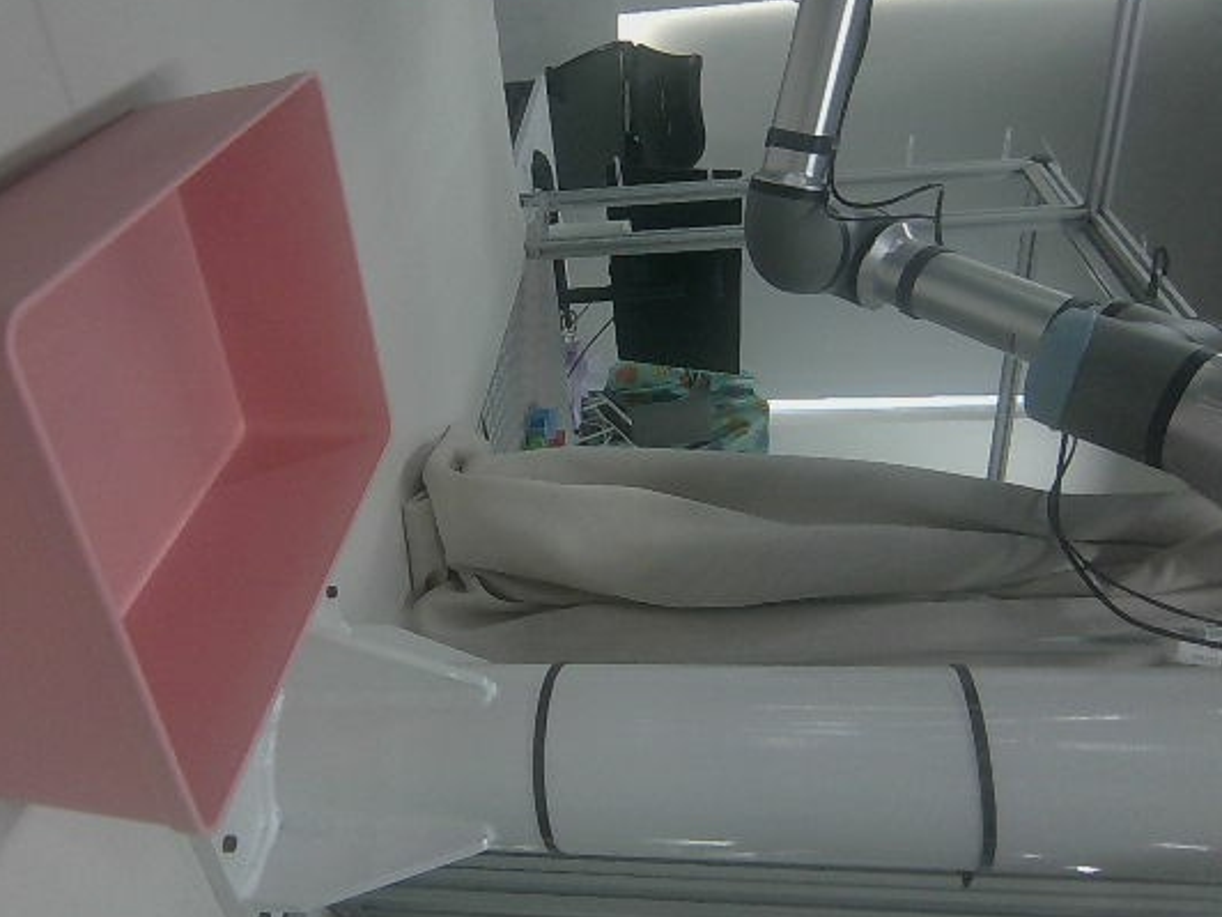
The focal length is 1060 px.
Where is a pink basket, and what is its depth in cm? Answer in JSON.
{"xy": [88, 428], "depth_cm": 53.0}
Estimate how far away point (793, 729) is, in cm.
64.3
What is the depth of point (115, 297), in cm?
55.8
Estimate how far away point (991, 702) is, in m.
0.631
